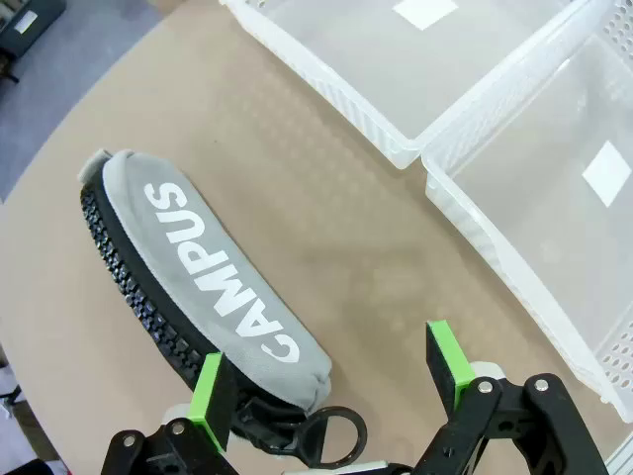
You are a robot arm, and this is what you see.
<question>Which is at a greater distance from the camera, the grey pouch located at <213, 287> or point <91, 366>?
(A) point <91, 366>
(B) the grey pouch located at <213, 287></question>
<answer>A</answer>
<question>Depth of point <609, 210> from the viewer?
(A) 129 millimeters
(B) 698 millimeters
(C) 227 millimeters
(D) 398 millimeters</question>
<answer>C</answer>
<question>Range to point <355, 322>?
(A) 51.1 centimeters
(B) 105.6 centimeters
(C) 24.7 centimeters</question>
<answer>C</answer>
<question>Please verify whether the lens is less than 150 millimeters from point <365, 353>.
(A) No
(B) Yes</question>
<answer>A</answer>
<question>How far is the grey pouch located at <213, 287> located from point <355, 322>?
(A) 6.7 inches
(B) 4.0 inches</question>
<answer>B</answer>
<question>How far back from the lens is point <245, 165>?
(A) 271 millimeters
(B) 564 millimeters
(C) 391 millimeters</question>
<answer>A</answer>
